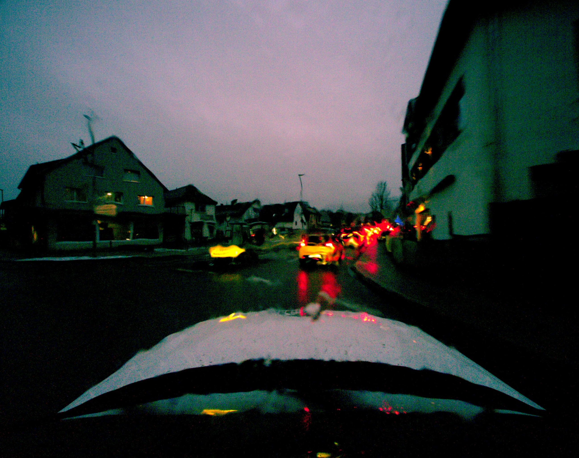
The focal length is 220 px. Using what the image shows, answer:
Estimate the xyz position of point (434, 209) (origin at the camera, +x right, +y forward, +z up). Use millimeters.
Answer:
(7351, 11317, 930)

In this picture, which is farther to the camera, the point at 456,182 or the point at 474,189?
the point at 456,182

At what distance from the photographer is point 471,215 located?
22.1 feet

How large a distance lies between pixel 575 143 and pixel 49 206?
3335 centimetres

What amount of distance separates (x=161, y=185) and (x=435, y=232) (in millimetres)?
30159

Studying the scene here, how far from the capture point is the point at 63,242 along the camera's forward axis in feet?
69.4

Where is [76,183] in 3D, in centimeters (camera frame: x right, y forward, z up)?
(-2190, 2184, 434)

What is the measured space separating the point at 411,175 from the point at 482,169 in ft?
47.5

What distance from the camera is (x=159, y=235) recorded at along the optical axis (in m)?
27.9

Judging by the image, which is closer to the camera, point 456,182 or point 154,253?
point 456,182

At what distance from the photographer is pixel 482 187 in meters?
5.93

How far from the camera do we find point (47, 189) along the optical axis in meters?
20.3

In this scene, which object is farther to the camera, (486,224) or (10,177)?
(10,177)

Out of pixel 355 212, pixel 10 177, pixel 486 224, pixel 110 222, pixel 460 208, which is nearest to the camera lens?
pixel 486 224

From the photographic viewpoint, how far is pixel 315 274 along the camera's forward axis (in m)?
9.63

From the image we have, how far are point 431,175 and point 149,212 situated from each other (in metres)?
29.7

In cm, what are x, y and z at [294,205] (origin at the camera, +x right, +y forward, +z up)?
(40, 6117, 612)

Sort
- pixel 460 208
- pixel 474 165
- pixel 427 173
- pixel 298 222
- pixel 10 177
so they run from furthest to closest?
pixel 298 222 → pixel 10 177 → pixel 427 173 → pixel 460 208 → pixel 474 165

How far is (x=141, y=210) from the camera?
26316 millimetres

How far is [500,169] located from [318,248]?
6.38 meters

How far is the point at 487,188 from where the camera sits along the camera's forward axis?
582 centimetres

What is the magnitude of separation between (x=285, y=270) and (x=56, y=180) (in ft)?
86.0

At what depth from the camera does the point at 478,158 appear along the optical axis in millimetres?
6117
